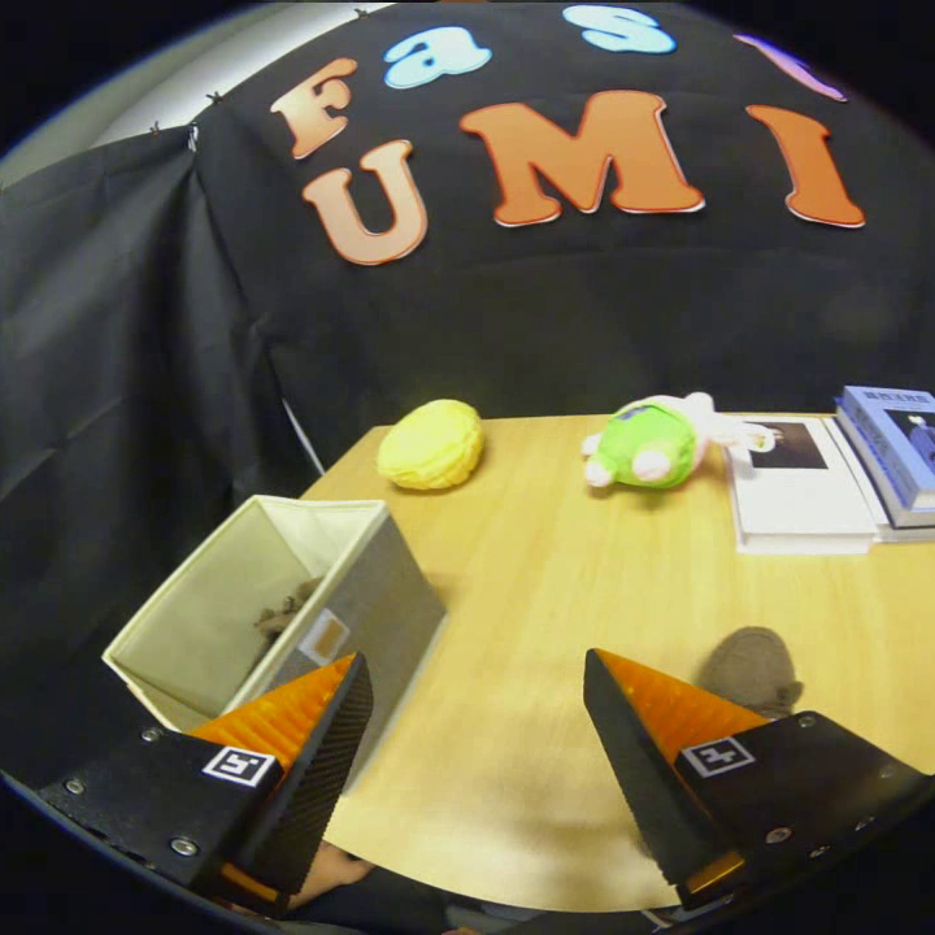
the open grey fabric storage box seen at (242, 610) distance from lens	0.359 m
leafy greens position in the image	Can't see any leafy greens
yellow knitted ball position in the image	(431, 444)
